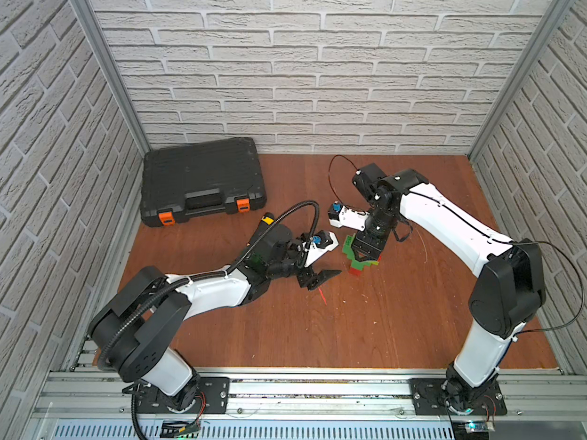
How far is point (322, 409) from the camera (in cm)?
74.7
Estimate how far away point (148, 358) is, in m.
0.453
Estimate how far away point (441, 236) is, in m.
0.564
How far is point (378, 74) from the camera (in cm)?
103.1
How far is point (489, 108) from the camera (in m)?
1.124
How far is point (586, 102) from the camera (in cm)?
78.9
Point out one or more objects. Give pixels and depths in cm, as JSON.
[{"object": "black plastic tool case", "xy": [184, 183], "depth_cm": 104.6}]
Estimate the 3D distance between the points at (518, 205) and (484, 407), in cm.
57.8
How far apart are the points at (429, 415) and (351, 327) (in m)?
0.237
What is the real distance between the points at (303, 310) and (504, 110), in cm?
87.6
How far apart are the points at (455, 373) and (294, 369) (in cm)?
34.9
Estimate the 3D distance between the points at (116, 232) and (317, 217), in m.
0.718
